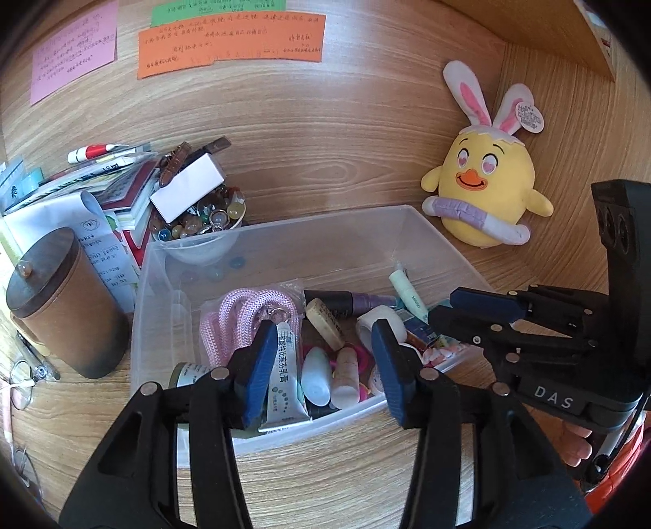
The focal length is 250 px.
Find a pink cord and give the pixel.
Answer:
(244, 309)

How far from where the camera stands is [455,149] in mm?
303

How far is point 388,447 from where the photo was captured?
0.145 m

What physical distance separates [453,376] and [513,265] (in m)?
0.243

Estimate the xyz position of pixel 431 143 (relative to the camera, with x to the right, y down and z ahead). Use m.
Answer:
(0.170, -0.189, 0.340)

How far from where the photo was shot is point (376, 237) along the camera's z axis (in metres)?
0.263

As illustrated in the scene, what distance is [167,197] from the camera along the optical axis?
197mm

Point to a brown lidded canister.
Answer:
(64, 301)

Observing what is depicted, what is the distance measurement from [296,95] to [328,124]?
0.188ft

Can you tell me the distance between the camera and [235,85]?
0.209 meters

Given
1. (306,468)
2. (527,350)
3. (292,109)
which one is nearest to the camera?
(527,350)

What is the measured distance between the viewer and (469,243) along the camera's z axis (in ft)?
1.040

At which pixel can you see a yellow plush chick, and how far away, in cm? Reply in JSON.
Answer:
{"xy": [484, 182], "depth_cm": 26.2}

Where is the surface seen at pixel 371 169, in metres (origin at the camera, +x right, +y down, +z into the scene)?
(0.068, -0.136, 0.343)

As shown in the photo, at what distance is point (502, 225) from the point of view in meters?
0.249

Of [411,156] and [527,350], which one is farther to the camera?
[411,156]

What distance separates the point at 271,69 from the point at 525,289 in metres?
0.440

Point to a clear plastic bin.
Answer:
(285, 225)

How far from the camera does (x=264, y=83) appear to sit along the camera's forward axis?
0.219 m

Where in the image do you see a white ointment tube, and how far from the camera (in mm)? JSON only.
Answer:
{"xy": [285, 366], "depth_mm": 125}

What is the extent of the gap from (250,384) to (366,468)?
133mm

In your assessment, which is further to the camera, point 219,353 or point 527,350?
point 219,353
